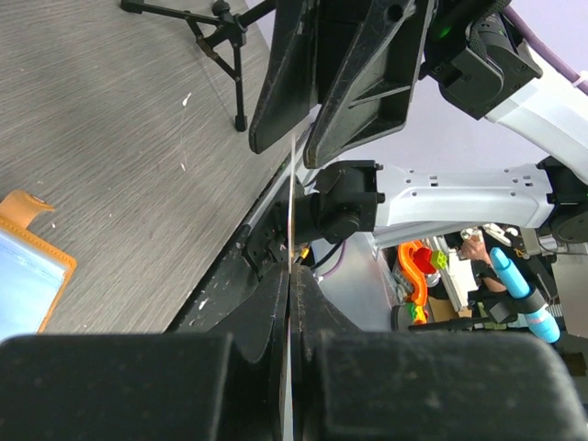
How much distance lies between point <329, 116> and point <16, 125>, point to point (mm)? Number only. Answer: 243
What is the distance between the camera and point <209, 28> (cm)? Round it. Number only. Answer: 50
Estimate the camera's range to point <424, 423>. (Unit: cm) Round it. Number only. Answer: 3
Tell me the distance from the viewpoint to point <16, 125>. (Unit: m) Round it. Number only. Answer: 0.29
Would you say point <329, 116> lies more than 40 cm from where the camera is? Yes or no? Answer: no
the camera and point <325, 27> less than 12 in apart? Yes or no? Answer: yes
